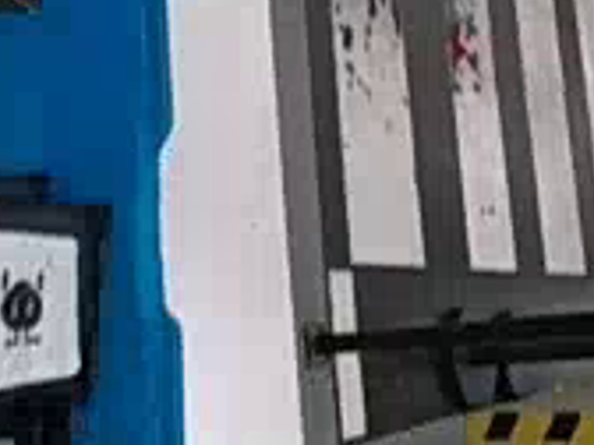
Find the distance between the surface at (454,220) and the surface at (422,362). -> Roughly 52 cm.
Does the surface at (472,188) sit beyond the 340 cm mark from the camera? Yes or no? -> No
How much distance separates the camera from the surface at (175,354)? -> About 33 cm from the camera.
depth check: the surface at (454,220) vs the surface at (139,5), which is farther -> The surface at (454,220) is further.
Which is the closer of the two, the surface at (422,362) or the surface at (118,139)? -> I'd say the surface at (118,139).
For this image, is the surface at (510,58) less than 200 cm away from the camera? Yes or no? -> No
